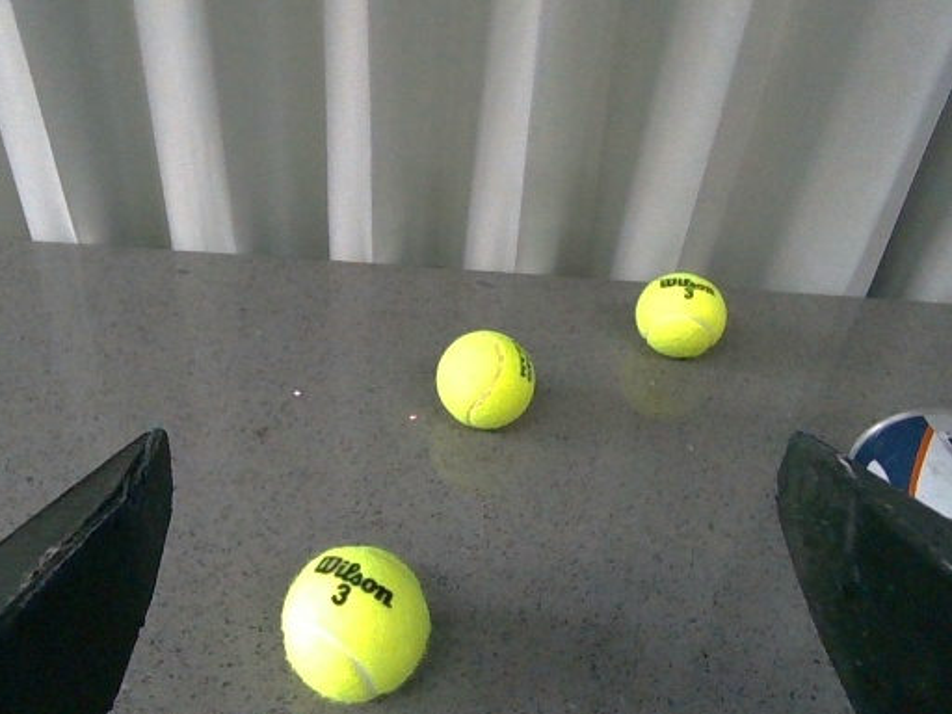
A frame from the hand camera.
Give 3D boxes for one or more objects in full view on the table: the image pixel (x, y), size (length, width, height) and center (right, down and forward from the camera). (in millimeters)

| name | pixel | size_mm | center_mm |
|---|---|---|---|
| yellow tennis ball | [356, 621] | [65, 47, 62] | [-55, 128, 343] |

